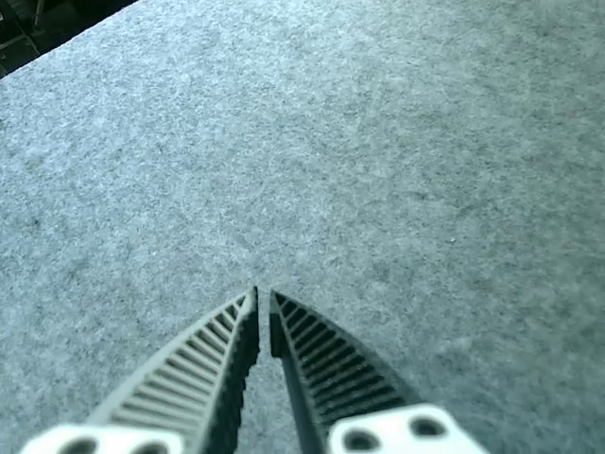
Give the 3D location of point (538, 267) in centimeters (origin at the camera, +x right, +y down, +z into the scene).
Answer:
(10.2, 1.7, 18.4)

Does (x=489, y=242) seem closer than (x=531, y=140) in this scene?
Yes

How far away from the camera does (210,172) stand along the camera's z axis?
9.69 inches

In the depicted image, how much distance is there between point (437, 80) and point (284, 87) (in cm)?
9.4

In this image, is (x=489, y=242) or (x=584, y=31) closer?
(x=489, y=242)

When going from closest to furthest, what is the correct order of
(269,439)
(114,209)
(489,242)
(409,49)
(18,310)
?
(269,439) → (489,242) → (18,310) → (114,209) → (409,49)

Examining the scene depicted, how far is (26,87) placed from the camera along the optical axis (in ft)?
1.060

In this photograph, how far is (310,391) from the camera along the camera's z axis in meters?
0.088

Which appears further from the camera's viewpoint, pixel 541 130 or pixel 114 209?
pixel 114 209

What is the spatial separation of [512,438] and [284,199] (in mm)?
145

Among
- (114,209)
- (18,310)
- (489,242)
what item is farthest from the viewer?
(114,209)

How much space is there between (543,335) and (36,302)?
0.236 meters

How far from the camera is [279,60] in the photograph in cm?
28.9

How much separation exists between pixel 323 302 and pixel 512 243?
8.9 centimetres

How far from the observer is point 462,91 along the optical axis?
0.805 ft

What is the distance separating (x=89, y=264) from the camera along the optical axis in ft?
0.741

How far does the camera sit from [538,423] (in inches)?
6.07

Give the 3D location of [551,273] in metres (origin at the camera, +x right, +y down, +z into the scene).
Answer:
(0.106, 0.019, 0.182)

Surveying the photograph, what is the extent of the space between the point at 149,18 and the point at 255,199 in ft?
0.702

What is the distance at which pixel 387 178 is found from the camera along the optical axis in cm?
22.3

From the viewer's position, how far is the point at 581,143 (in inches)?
8.41

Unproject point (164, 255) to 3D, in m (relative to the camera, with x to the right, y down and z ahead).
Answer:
(-0.071, 0.014, 0.221)

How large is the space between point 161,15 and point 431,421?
36.4cm
